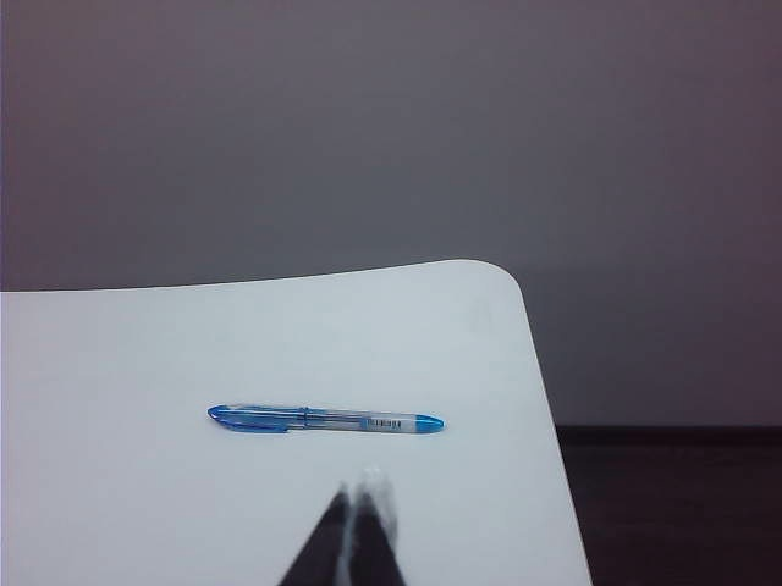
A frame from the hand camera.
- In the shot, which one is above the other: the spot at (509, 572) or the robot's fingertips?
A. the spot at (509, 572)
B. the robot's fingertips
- B
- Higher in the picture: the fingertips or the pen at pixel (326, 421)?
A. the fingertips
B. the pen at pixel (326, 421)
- B
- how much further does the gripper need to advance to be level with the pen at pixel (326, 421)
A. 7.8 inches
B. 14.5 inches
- A
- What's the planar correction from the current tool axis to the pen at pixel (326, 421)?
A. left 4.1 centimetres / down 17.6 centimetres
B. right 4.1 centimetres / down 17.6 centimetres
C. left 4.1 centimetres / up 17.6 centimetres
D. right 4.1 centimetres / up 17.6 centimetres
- A
